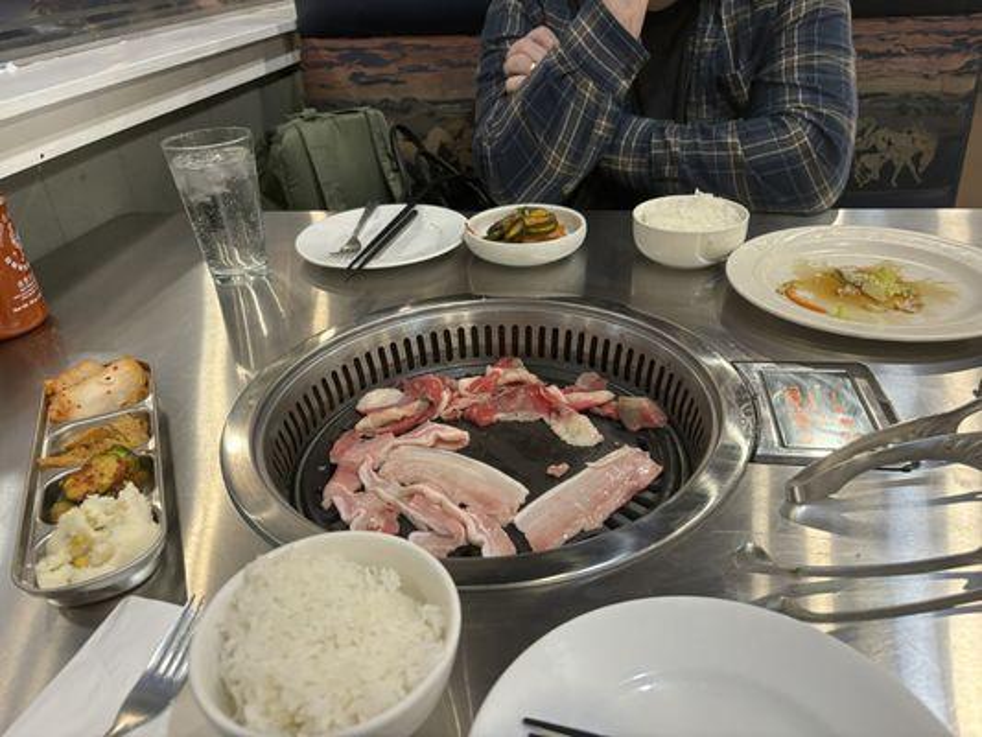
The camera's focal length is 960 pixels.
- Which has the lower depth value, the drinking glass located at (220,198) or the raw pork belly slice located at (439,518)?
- the raw pork belly slice
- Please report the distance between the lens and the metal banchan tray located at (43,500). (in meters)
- 0.624 m
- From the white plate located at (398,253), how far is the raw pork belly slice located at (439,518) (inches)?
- 13.9 in
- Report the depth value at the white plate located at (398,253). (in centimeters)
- 94.0 cm
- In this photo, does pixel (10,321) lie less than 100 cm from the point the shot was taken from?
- yes
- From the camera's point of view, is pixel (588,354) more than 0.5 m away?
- yes
